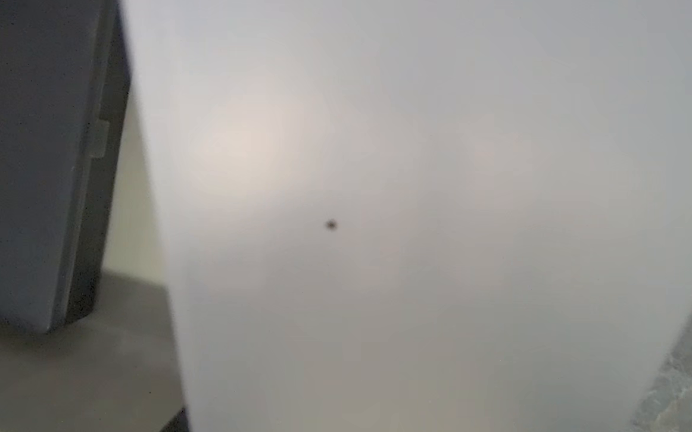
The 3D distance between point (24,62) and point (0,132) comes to 34 mm.
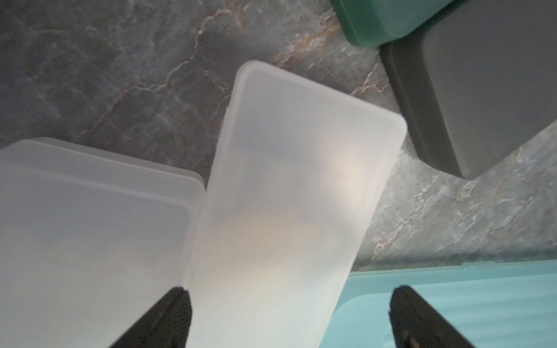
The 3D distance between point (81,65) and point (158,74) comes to 26 mm.
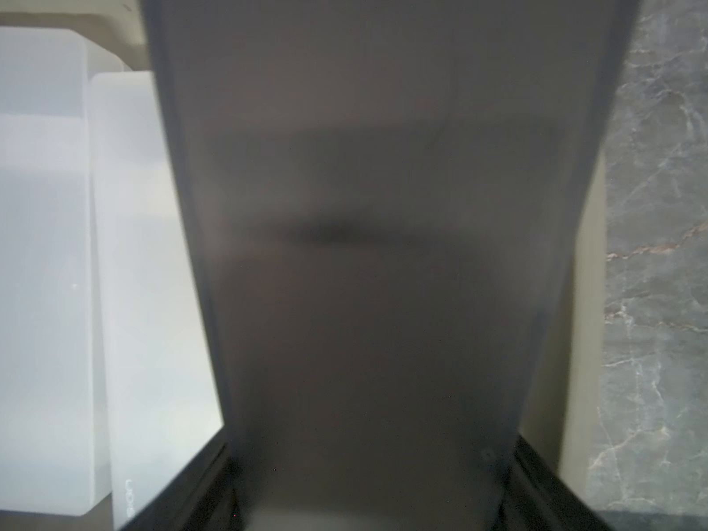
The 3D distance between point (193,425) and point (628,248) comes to 225 mm.
